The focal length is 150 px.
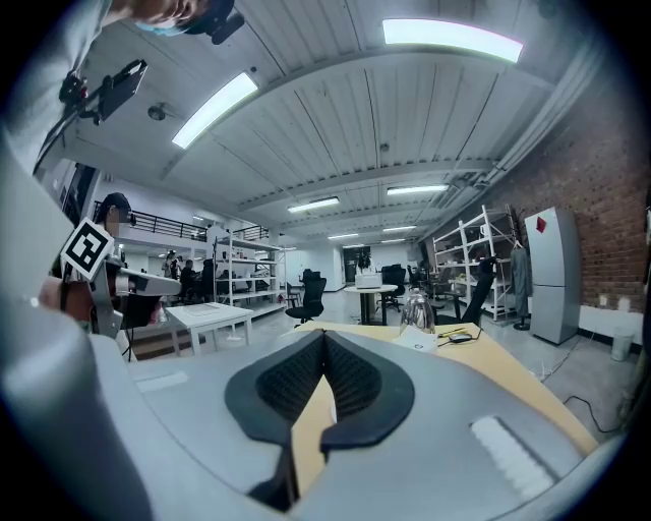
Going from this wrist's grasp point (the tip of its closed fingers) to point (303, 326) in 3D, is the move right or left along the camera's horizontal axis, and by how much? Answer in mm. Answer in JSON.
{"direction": "left", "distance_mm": 135}

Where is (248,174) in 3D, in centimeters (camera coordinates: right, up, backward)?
(-138.0, 142.2, -240.0)

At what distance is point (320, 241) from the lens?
5835 mm

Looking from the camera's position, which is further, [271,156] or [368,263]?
[368,263]

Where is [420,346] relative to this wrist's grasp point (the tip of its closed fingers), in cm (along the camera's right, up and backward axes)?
(29.9, -23.3, -28.4)

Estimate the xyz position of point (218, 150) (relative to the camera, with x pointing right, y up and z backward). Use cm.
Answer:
(-155.3, 150.0, -169.3)

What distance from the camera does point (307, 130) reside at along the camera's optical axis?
1.660m

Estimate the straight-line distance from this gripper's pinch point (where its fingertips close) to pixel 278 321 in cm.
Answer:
362.5

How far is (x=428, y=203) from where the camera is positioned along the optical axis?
3.743m

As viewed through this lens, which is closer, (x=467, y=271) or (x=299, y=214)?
(x=467, y=271)

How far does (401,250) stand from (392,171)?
341.6 centimetres

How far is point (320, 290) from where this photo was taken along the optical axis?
268.0 centimetres

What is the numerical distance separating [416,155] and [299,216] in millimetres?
3467

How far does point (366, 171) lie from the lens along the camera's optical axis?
2.537m

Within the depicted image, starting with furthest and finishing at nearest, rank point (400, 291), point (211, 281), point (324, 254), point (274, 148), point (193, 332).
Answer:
point (324, 254) > point (400, 291) > point (211, 281) > point (274, 148) > point (193, 332)

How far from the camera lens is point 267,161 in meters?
2.155

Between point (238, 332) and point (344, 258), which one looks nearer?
point (238, 332)

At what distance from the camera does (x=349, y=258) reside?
577.6cm

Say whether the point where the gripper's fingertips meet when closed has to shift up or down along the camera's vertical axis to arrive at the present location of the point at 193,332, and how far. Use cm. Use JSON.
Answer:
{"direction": "down", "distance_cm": 47.5}

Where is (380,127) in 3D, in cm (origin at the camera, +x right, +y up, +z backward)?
(71.4, 164.9, -161.0)

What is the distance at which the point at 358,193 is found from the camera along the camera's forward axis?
135.08 inches

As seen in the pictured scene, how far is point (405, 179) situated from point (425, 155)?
29.86 inches

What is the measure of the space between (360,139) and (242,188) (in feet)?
7.978

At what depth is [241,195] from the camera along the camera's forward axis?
308.6cm

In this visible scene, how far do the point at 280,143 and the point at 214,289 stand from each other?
3.009 metres

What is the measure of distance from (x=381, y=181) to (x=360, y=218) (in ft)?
6.720

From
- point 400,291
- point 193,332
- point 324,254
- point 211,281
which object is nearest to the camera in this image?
point 193,332
